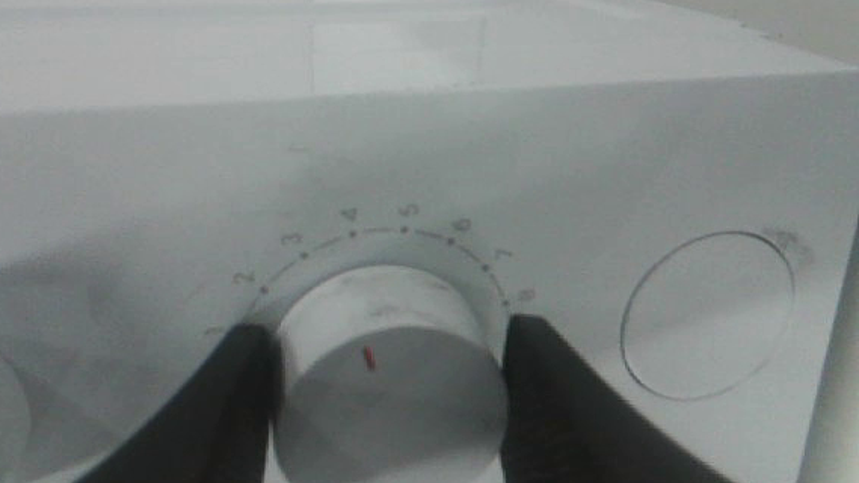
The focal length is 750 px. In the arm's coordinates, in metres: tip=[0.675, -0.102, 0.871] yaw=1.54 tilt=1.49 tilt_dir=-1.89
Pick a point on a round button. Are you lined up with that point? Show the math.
Round button: pixel (708, 313)
Going straight down, the gripper lands at: (377, 382)
Error right in the image ~ -0.011 m, after correcting for the viewing angle (in raw pixels, the point is right of the landing spot)
Error up in the image ~ 0.008 m
Image right, in the arm's axes = (cos(yaw), sin(yaw)) = (cos(1.54), sin(1.54)) = (0.031, 1.000)
Image up, in the arm's axes = (-sin(yaw), cos(yaw)) = (-1.000, 0.031)
Move = error right * image right + error up * image up = -0.011 * (0.031, 1.000) + 0.008 * (-1.000, 0.031) = (-0.008, -0.011) m
Goal = tip + move = (0.675, -0.102) + (-0.008, -0.011) = (0.667, -0.113) m
Distance to move = sqrt((-0.008)**2 + (-0.011)**2) = 0.014 m
Lined up (within 0.02 m)? 0.014 < 0.02, so yes
